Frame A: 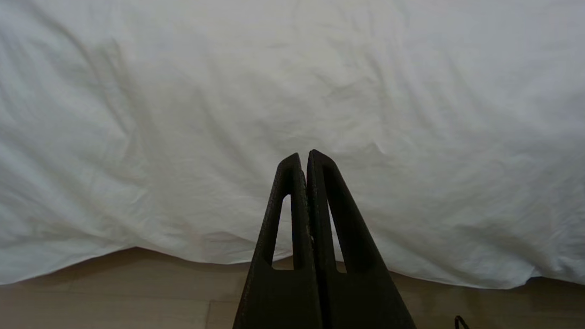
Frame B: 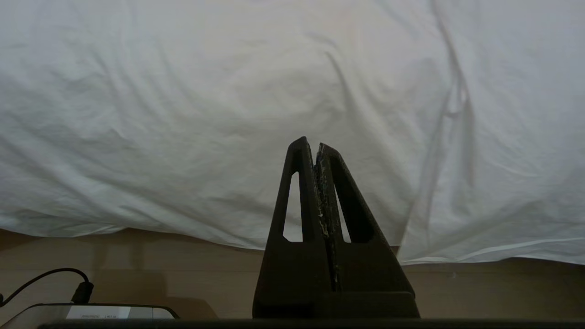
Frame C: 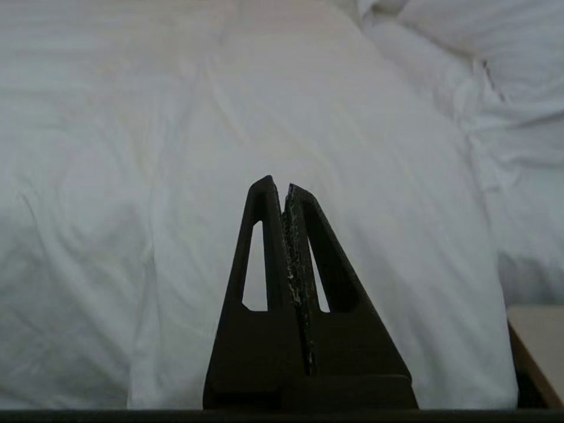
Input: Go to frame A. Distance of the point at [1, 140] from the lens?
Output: Roughly 43.1 cm.
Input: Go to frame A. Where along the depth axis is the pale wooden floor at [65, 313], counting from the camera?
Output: About 71.5 cm.
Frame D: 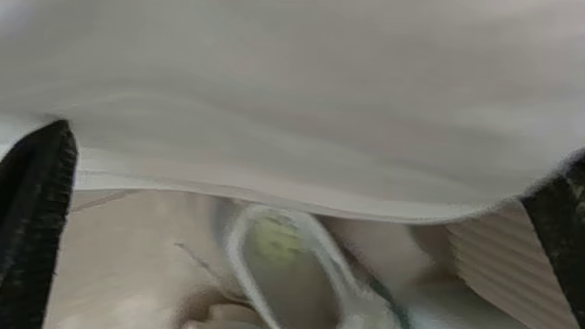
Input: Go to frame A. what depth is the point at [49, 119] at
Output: Its depth is about 42.1 cm.
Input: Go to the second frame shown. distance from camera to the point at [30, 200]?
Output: Looks like 44.7 cm.
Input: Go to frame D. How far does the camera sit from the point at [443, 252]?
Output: About 60.8 cm.
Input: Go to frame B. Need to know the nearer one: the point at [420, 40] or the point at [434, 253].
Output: It's the point at [420, 40].
